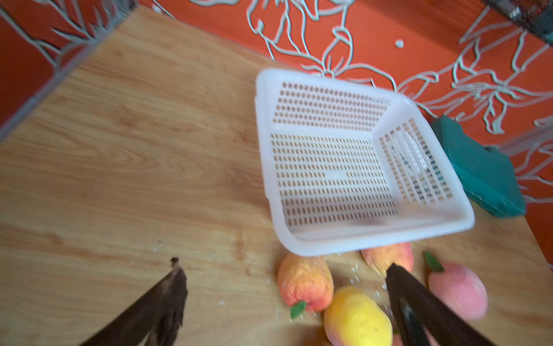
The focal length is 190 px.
| lens-to-yellow peach located at [356, 317] distance (centimeters) | 22.8 |
| the yellow peach located at [356, 317] side relative to gripper (left/right) | right |
